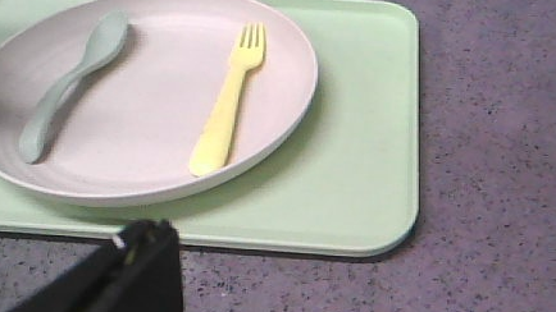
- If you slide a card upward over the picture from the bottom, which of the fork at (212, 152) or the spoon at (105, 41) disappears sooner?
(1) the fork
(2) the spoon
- (1) the fork
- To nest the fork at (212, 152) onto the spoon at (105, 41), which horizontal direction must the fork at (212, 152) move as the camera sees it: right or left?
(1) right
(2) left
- (2) left
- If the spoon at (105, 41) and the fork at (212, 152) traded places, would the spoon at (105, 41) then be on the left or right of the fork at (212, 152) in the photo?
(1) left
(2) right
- (2) right
